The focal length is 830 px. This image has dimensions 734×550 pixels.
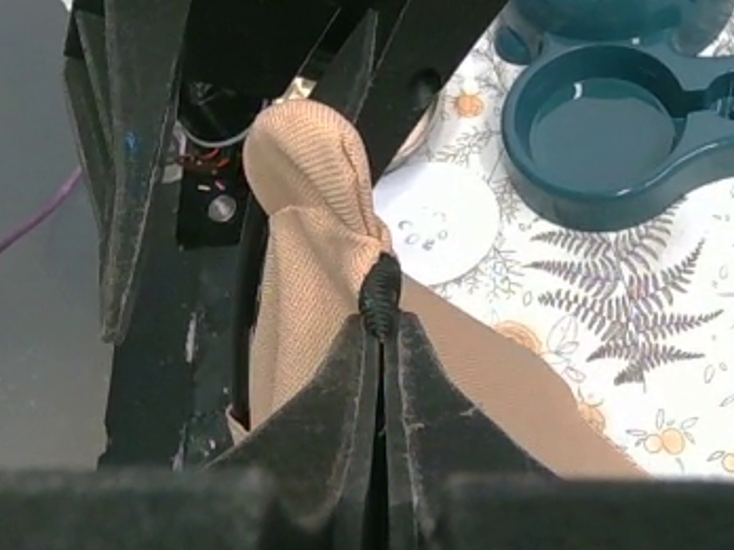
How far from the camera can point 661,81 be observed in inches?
18.91

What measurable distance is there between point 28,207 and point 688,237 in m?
0.459

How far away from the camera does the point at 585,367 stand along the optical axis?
0.453 metres

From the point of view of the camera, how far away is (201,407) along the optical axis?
1.673 feet

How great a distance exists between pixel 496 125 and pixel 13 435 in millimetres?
367

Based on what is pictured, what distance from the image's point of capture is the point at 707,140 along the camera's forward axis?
1.462 feet

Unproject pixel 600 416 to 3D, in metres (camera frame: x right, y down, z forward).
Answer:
(0.124, 0.075, 0.440)

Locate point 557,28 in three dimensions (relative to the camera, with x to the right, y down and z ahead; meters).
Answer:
(0.118, -0.152, 0.499)

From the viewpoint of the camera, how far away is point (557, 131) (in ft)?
1.657

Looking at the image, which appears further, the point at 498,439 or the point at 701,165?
the point at 701,165

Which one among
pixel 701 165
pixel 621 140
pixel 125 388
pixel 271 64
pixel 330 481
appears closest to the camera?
pixel 330 481

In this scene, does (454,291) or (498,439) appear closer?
(498,439)

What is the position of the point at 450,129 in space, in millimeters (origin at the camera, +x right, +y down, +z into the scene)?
(55, -95, 536)

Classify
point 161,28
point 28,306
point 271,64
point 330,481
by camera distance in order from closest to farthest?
1. point 330,481
2. point 161,28
3. point 271,64
4. point 28,306

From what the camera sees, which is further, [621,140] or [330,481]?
[621,140]

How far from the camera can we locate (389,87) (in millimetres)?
184

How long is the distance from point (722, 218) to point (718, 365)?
0.087m

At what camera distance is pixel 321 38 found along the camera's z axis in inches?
8.13

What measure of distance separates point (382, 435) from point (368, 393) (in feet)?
0.039

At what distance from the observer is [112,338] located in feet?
0.633

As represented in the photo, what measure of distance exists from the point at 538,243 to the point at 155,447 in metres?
0.260

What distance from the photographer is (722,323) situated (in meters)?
0.441
